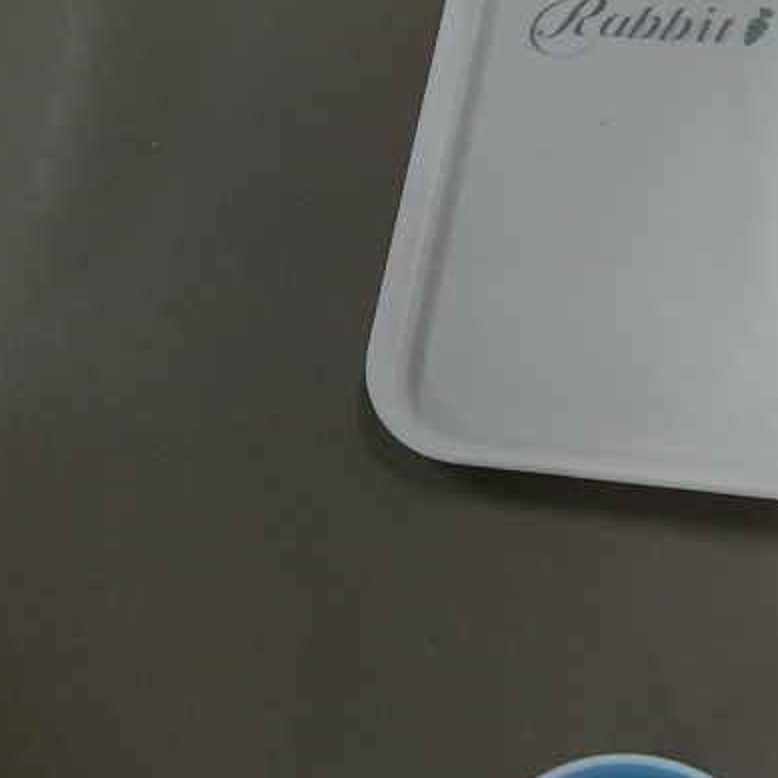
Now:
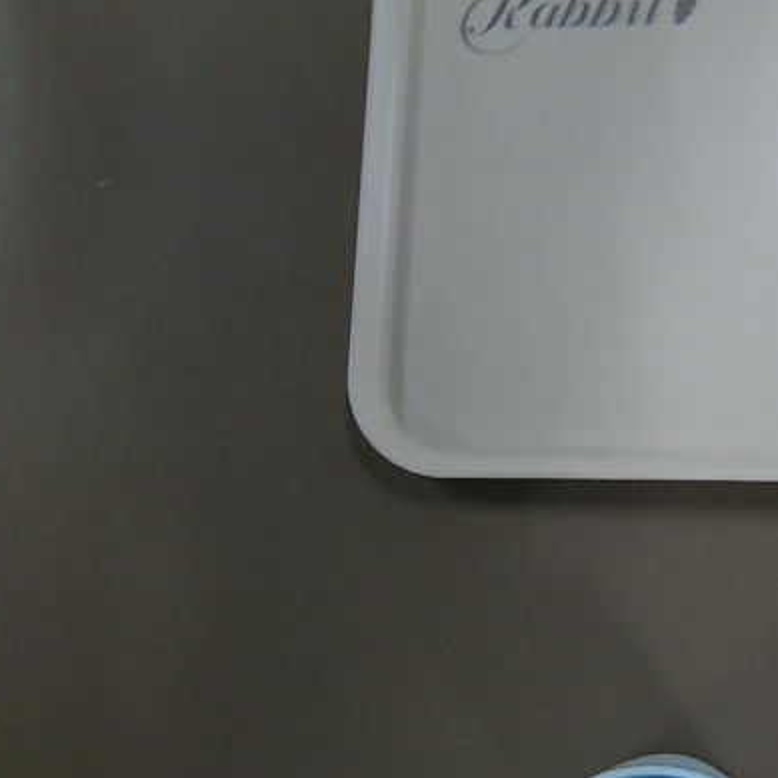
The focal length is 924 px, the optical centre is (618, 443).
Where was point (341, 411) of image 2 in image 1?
[355, 387]
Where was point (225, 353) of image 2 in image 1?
[248, 318]
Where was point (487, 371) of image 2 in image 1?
[512, 362]
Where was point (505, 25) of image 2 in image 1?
[574, 31]
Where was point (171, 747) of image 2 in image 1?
[124, 719]
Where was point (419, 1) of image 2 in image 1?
[491, 1]
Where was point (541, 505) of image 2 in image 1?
[551, 505]
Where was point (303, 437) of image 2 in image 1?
[314, 410]
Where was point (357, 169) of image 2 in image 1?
[408, 153]
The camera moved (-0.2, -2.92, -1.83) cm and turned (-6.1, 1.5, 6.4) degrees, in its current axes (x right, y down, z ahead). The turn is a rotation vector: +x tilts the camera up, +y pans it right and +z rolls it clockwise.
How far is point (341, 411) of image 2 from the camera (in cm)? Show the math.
In image 1: (355, 387)
Lens distortion: small
Corrected for the turn = (355, 387) rotated by (6.1, -1.5, -6.4) degrees = (315, 318)
Shift in y = 318 - 411 = -93 px
Pixels from centre = 318 - 443 = -125 px
Depth = (focal length × move down - pixels from centre × move ahead) / shift = (924 × (-2.92) - (-125) × (-1.83)) / (-93) = (-2698.08 - 228.75) / (-93) = -2926.83 / (-93) = 31.5 cm
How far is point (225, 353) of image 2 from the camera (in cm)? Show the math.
In image 1: (248, 318)
Lens distortion: small
Corrected for the turn = (248, 318) rotated by (6.1, -1.5, -6.4) degrees = (195, 259)
Shift in y = 259 - 353 = -94 px
Pixels from centre = 259 - 443 = -184 px
Depth = (focal length × move down - pixels from centre × move ahead) / shift = (924 × (-2.92) - (-184) × (-1.83)) / (-94) = (-2698.08 - 336.72) / (-94) = -3034.8 / (-94) = 32.3 cm
